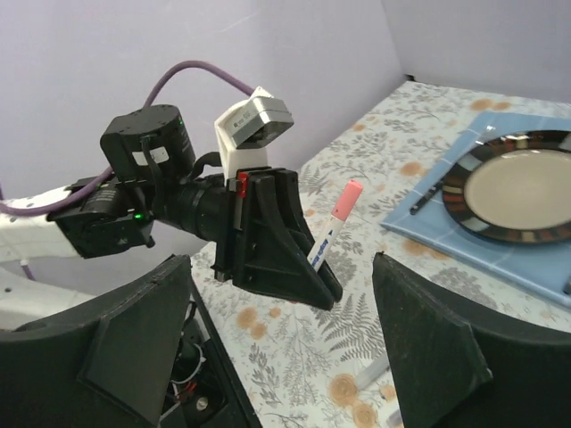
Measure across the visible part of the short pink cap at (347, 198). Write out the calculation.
True span ~ 3.1 cm
Edge pixels: (337, 218), (357, 182)
Span in pixels = sqrt((357 - 337)**2 + (218 - 182)**2) = 41 px
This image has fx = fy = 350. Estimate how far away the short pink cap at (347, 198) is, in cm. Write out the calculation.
Depth = focal length * true span / span in pixels = 350 * 3.1 / 41 = 26.5 cm
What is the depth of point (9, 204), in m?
0.355
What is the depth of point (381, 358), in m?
0.441
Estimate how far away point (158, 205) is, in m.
0.329
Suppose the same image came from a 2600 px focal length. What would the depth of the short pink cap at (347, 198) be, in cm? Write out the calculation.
Depth = focal length * true span / span in pixels = 2600 * 3.1 / 41 = 196.6 cm
